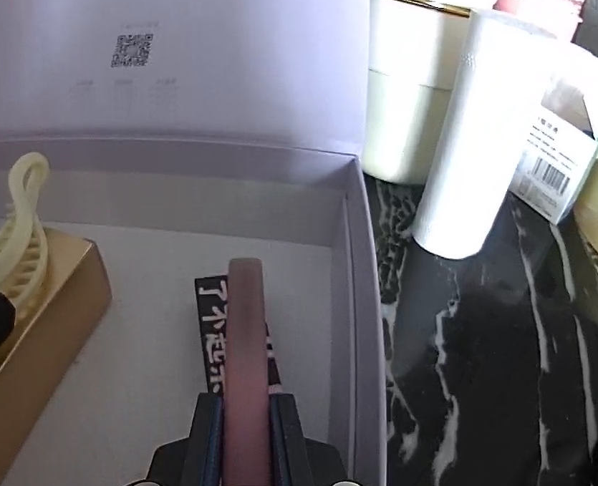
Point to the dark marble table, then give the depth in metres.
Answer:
[492, 375], 0.183 metres

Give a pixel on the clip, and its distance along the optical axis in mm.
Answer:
[23, 239], 134 mm

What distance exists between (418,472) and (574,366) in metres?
0.110

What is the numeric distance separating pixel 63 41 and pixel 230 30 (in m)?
0.088

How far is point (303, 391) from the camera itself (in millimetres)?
164

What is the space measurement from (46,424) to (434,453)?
152 mm

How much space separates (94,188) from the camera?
0.205 m

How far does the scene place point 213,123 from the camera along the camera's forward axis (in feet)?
0.615

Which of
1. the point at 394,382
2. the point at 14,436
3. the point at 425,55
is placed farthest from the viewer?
the point at 425,55

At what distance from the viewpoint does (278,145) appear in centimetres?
18.8

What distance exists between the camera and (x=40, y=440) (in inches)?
5.20

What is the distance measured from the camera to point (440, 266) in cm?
23.1

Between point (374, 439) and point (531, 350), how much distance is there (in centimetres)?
13.6

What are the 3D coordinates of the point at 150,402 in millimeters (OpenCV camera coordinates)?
(-56, 60, 152)

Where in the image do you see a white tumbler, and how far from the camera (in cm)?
(478, 139), 19.3 cm

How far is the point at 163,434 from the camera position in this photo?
5.65 inches

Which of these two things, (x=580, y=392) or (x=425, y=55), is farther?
(x=425, y=55)

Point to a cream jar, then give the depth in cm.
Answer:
[413,74], 21.9 cm

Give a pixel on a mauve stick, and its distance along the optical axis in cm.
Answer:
(248, 346), 13.4 cm

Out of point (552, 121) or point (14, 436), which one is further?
point (552, 121)

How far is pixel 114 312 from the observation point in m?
0.181

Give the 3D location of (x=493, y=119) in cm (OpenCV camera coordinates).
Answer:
(9.0, -5.8, 18.4)

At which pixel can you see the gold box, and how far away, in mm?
(41, 346), 135 mm
